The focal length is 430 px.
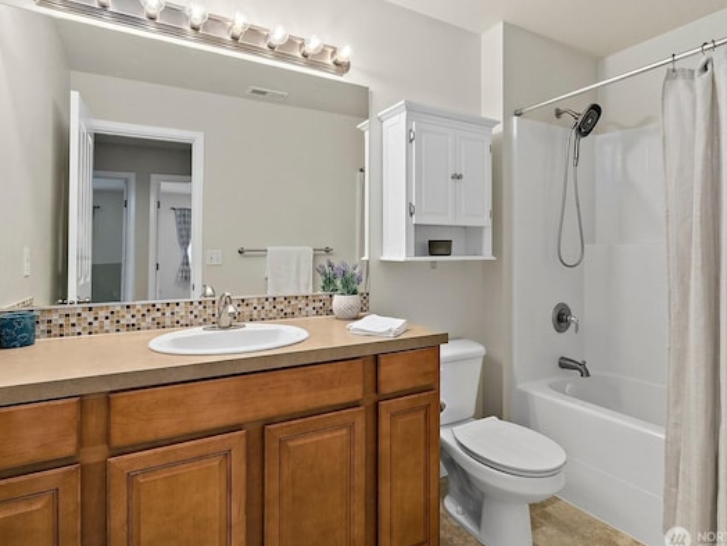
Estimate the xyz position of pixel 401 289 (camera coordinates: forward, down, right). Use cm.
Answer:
(227, 9, 20)

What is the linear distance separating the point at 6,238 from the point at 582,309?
9.76 ft

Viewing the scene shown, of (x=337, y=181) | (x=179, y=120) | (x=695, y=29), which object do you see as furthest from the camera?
(x=695, y=29)

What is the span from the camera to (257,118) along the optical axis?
72.3 inches

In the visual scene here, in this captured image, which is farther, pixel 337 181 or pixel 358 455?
pixel 337 181

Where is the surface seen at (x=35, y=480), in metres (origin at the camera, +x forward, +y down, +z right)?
(0.99, 0.48, -0.76)

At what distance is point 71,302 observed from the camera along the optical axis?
150 cm

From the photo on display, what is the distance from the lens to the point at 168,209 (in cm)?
167

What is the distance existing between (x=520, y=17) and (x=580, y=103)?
0.75 m

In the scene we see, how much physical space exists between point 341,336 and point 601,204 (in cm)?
218

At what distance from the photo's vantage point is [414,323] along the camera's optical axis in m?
2.33

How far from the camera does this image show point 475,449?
5.93 feet

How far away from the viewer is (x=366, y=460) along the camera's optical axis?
150cm

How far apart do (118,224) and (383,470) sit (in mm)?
1312

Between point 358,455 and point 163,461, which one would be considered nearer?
point 163,461

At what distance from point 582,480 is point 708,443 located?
766mm

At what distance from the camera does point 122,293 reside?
5.23 feet

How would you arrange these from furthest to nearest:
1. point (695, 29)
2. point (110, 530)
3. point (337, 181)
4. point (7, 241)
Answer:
point (695, 29), point (337, 181), point (7, 241), point (110, 530)

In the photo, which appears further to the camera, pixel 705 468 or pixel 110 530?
pixel 705 468

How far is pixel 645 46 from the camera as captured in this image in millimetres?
2711

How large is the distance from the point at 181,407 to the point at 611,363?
103 inches

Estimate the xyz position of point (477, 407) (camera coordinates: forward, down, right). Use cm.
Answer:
(256, 78, 66)

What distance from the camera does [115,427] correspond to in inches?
42.4
